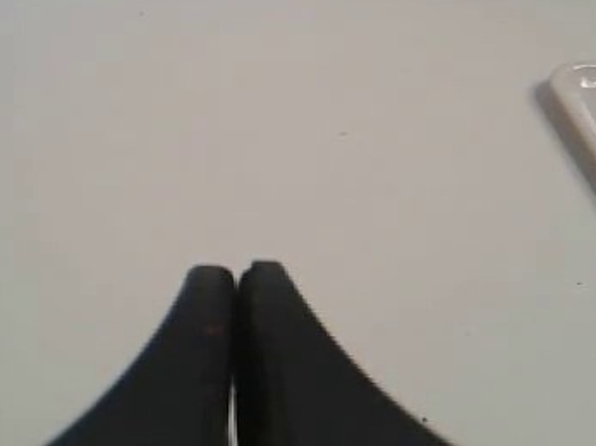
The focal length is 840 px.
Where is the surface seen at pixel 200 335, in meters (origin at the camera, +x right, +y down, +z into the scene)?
(-0.012, 0.013, 0.102)

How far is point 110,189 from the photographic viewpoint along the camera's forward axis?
396mm

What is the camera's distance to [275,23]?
1.763ft

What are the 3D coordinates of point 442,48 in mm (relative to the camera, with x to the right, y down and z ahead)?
(89, -108, 523)

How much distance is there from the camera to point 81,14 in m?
0.527

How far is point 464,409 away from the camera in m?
0.320

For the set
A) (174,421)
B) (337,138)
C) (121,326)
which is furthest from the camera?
(337,138)

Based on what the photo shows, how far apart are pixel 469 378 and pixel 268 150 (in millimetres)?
158

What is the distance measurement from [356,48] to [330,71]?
34 millimetres

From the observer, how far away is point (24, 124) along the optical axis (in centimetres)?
43.0

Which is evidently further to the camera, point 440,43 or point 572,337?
point 440,43

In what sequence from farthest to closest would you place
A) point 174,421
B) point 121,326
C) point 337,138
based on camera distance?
point 337,138, point 121,326, point 174,421

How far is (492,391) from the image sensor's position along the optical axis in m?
0.327

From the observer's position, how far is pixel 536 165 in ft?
1.429

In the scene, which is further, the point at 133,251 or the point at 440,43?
the point at 440,43

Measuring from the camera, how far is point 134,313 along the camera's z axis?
0.339m

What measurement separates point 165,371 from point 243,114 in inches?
14.56

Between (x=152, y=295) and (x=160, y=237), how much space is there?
0.116 feet

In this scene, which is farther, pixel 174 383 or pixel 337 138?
pixel 337 138

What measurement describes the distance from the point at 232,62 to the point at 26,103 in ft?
0.405

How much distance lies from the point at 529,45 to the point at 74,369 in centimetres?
35.3

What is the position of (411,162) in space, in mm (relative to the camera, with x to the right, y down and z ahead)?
(57, -31, 431)

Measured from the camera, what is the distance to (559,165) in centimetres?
43.7
